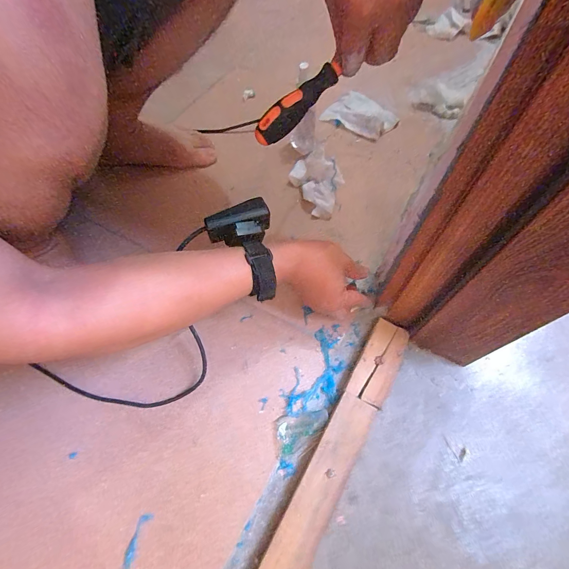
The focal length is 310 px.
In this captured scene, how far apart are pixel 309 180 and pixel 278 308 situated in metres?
0.238

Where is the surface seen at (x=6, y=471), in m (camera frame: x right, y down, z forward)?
(-0.313, 0.212, 0.343)

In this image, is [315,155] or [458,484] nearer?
[458,484]

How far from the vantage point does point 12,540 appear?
31.1 centimetres

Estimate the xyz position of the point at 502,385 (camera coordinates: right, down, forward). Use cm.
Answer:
(27.5, 12.8, 37.7)

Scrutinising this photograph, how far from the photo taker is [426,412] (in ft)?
1.210

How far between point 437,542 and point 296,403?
20.1 centimetres

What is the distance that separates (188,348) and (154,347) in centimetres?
4.5

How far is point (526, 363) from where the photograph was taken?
390 mm

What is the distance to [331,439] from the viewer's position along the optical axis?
1.109 ft

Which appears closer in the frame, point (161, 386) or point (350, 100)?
point (161, 386)

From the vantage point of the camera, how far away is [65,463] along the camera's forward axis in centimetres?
33.9

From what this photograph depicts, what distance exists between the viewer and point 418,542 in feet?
0.995

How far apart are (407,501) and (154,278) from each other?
350mm

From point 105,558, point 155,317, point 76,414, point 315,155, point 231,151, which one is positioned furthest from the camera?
point 231,151

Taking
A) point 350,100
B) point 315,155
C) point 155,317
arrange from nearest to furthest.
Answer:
point 155,317 < point 315,155 < point 350,100

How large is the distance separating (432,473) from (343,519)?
114mm

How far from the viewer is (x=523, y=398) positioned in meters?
0.368

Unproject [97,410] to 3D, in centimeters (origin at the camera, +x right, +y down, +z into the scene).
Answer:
(-22.5, 15.3, 36.9)

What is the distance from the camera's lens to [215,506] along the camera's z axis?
1.047ft

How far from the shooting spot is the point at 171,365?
1.296 feet

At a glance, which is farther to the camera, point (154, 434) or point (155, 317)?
point (154, 434)

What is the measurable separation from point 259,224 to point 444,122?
20.80 inches
